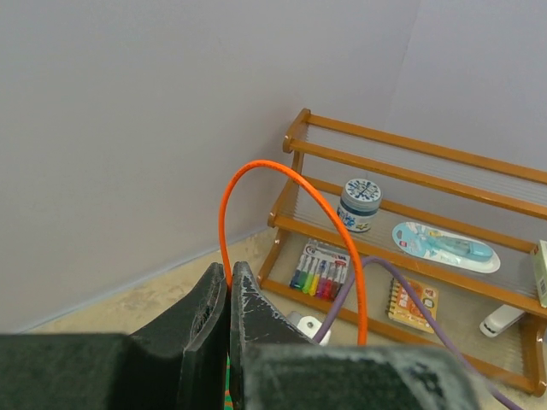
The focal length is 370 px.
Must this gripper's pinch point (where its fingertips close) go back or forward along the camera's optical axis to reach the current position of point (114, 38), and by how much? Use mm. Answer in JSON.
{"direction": "forward", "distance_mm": 274}

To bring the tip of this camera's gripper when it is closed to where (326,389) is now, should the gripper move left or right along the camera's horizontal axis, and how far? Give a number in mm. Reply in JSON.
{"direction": "right", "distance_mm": 22}

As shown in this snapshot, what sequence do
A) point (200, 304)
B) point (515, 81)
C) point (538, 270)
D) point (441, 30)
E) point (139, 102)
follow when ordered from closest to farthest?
point (200, 304), point (139, 102), point (538, 270), point (515, 81), point (441, 30)

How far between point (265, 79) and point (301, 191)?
0.764 feet

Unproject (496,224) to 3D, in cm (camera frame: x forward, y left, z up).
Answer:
(67.7, -39.7, -3.4)

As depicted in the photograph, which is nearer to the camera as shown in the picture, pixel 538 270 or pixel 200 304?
pixel 200 304

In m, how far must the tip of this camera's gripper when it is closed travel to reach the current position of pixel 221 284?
0.034

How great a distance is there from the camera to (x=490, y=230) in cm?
67.9

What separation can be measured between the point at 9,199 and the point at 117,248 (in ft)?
0.653

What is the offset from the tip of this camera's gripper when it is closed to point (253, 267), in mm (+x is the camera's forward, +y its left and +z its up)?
(611, 26, -103)

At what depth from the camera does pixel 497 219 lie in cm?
67.5

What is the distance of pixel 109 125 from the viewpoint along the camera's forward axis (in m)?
0.485

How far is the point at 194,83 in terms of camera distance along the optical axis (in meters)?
0.518

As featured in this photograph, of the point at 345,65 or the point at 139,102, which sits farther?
the point at 345,65

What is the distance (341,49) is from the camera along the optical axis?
644mm

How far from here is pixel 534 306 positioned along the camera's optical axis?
1.811 feet

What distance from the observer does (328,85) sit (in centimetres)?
68.1

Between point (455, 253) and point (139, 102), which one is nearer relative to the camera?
point (139, 102)

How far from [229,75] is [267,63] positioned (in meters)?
0.068

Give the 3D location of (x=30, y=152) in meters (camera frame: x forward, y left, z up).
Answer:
(0.447, 0.310, 0.067)

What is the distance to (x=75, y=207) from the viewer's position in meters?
0.531

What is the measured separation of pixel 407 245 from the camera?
2.042 ft

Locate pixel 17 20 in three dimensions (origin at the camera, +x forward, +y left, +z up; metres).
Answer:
(0.358, 0.262, 0.190)

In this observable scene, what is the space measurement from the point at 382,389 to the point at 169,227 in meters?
0.671

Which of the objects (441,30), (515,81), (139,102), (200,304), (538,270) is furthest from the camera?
(441,30)

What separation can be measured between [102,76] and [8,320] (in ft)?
1.485

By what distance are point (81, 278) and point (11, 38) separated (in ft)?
1.330
